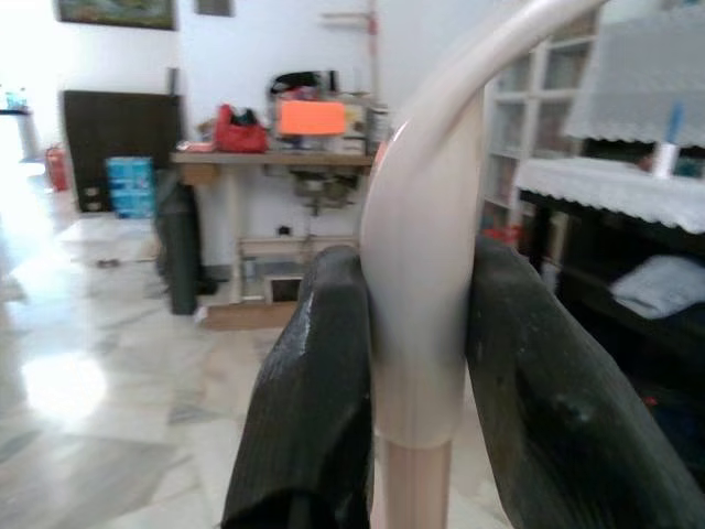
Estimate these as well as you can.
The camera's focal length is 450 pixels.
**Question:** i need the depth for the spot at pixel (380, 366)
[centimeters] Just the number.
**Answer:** 9.5

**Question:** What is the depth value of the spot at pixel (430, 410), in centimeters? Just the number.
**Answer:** 9.7

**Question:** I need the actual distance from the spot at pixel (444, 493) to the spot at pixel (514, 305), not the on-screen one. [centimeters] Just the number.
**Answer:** 8.1

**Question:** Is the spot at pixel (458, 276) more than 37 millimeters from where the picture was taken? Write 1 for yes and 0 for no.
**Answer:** 1

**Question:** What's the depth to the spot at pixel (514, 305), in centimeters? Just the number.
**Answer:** 6.7

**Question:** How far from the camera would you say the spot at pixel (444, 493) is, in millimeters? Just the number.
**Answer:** 124

